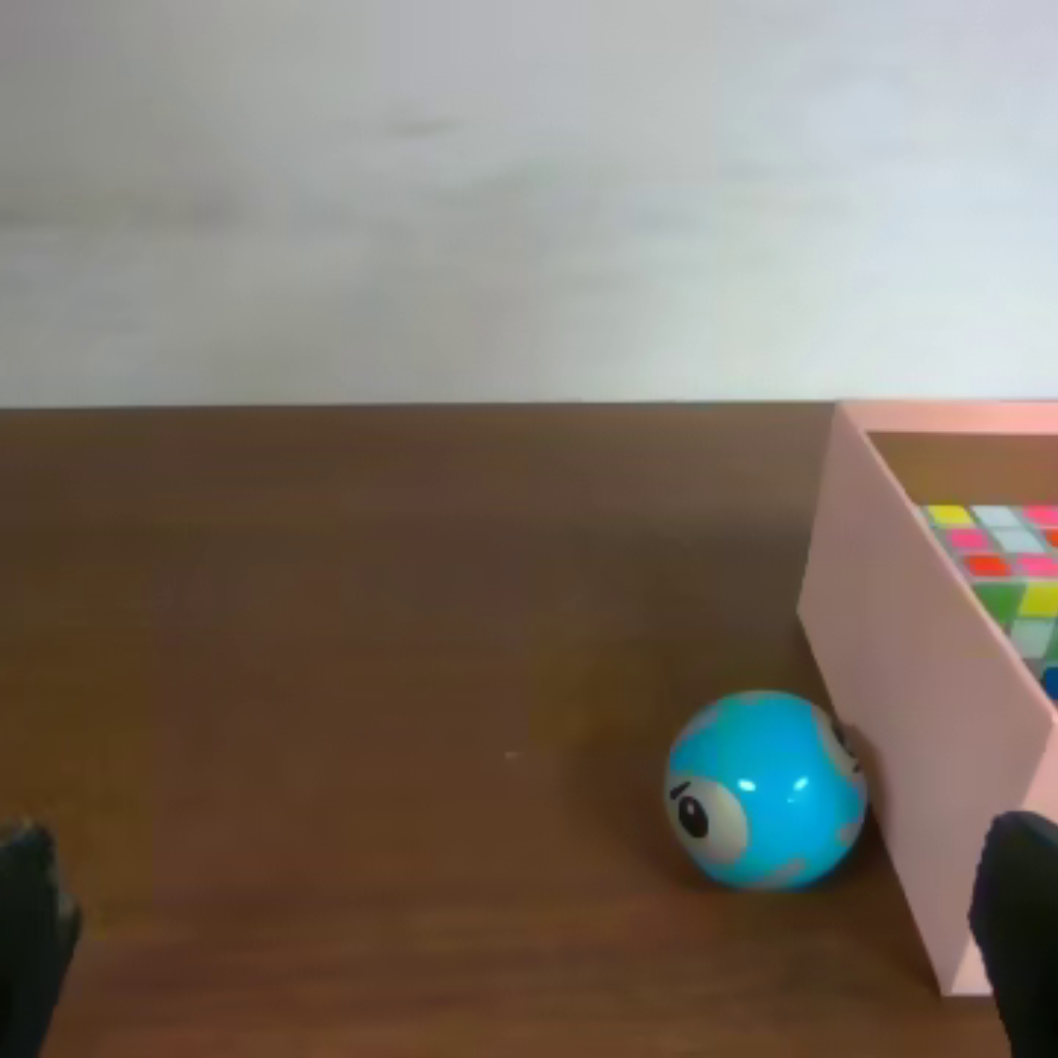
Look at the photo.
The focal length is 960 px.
* **the multicoloured cube at (1050, 598) range from camera:** 0.346 m
* **the blue ball at (765, 792) width:** 0.060 m
* **the blue ball at (765, 792) depth:** 0.265 m
